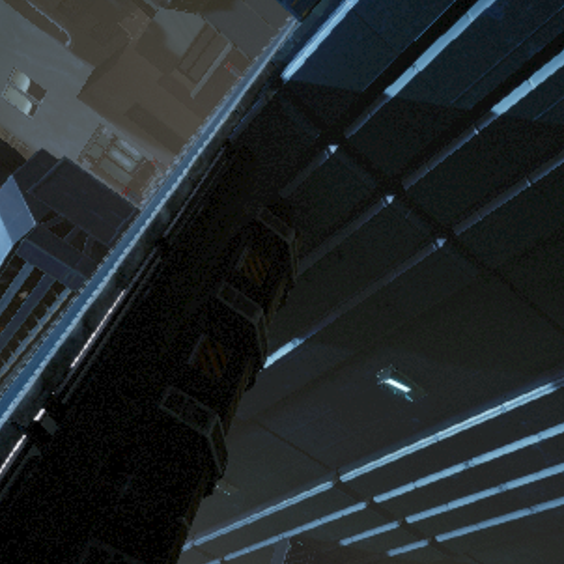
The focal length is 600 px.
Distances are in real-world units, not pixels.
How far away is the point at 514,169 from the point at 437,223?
1.24 meters

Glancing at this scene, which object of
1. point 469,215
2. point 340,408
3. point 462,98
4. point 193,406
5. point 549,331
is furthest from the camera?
point 340,408

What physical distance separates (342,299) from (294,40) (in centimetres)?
373

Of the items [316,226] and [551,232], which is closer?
[551,232]

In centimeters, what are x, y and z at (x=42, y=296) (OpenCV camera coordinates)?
(-416, 23, 1131)

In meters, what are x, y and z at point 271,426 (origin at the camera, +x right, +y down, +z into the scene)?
(-0.12, 2.81, 11.89)

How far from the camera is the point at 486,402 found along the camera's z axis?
9805 millimetres

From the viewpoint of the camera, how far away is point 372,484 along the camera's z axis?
12.0m

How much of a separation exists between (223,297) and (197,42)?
1876cm

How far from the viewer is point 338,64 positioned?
6.32 meters

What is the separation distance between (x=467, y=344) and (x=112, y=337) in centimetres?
563

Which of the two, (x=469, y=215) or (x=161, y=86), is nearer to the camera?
(x=469, y=215)

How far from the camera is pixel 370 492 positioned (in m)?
12.2

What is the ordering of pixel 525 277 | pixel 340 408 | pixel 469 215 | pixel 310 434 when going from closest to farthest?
pixel 469 215, pixel 525 277, pixel 340 408, pixel 310 434

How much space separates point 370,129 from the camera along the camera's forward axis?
22.1 ft

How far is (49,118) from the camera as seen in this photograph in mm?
24352

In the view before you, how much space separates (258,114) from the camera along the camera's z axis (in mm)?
7023

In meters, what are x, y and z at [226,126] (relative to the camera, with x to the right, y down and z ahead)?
(-0.50, -1.53, 5.91)

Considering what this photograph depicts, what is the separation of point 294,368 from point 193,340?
14.5 feet

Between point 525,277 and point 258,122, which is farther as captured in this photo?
point 525,277

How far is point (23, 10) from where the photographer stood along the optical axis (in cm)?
2176

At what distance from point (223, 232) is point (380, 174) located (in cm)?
216

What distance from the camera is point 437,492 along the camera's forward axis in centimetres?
1158
